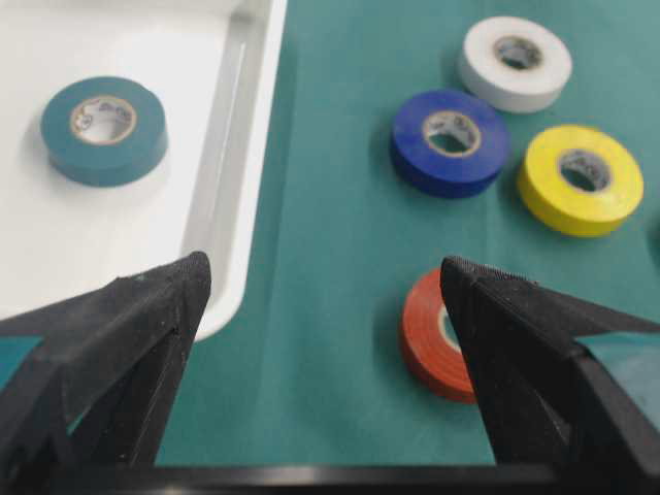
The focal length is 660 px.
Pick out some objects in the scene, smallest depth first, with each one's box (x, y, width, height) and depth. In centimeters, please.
red tape roll: [400, 269, 75, 134], 33.3 cm
blue tape roll: [391, 90, 118, 108], 39.5 cm
blue tape roll: [41, 77, 126, 110], 39.7 cm
yellow tape roll: [518, 125, 126, 112], 42.3 cm
white plastic tray: [0, 0, 286, 339], 44.2 cm
white tape roll: [459, 16, 113, 97], 47.3 cm

